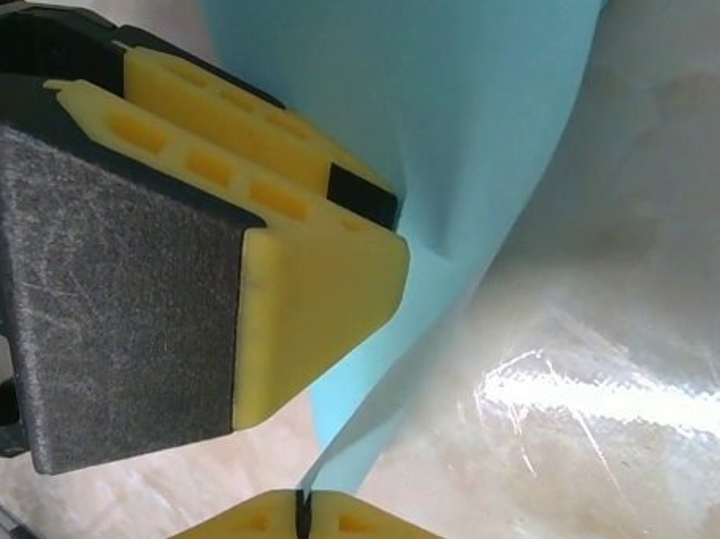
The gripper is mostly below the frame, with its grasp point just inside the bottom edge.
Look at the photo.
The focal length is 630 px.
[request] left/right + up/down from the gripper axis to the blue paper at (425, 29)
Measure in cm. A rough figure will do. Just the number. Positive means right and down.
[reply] [2, -7]
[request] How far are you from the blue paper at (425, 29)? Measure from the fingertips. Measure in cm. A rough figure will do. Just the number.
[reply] 9
